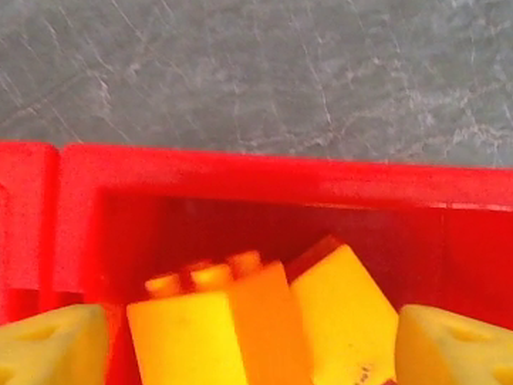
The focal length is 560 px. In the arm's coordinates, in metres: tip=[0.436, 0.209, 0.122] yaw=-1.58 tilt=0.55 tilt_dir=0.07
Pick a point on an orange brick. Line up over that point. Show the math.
Orange brick: pixel (219, 357)
Spot straight below the gripper: (261, 281)
Gap right in the picture ≈ -0.010 m
Gap up in the picture ≈ -0.016 m
Picture right, in the arm's axes = (cos(yaw), sin(yaw)) = (cos(-1.58), sin(-1.58)) = (-0.009, -1.000)
Picture up, in the arm's axes = (-sin(yaw), cos(yaw)) = (1.000, -0.009)
Move = gap right × picture right + gap up × picture up = -0.010 × (-0.009, -1.000) + (-0.016) × (1.000, -0.009) = (-0.016, 0.010) m
Goal = tip + move = (0.436, 0.209) + (-0.016, 0.010) = (0.420, 0.219) m
Distance to move = √((-0.016)² + 0.010²) = 0.019 m
Lined up before the move (within 0.02 m)? 0.019 < 0.02, so yes
